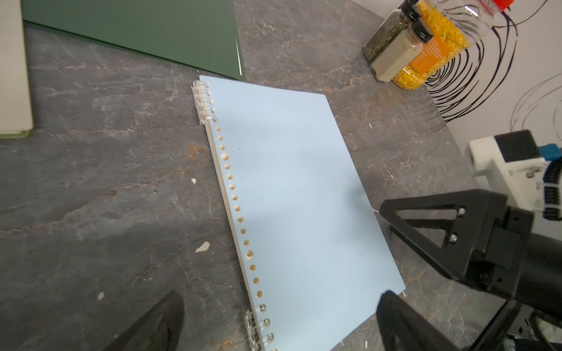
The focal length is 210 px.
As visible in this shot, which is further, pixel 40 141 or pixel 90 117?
pixel 90 117

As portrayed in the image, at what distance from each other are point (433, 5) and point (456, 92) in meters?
0.27

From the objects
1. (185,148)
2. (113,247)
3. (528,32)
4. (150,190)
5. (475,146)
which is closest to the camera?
(113,247)

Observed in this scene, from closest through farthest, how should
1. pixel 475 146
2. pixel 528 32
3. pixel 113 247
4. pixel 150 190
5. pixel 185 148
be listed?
pixel 113 247 < pixel 150 190 < pixel 185 148 < pixel 475 146 < pixel 528 32

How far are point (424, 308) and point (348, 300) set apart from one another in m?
0.13

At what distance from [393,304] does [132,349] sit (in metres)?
0.09

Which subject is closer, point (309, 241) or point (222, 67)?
point (309, 241)

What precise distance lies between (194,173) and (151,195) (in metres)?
0.04

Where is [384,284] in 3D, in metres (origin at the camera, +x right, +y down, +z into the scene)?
(0.120, 0.118, 0.241)

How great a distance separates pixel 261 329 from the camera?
0.16 m

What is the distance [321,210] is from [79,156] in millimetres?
216

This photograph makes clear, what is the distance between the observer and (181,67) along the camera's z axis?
22.5 cm

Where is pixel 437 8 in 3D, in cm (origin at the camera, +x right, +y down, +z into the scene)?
(30.0, -29.8, 40.3)

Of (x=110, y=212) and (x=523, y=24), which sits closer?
(x=110, y=212)

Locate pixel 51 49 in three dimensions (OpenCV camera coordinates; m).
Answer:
(-0.184, -0.095, 0.172)

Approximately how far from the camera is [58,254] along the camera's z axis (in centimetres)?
13.0

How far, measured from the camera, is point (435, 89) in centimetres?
62.5

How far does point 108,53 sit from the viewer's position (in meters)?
0.19

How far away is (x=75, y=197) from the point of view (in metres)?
0.14

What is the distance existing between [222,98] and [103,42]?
11.0cm

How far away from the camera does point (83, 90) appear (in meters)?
0.17

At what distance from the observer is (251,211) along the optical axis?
19.4 centimetres

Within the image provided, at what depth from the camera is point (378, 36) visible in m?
0.44
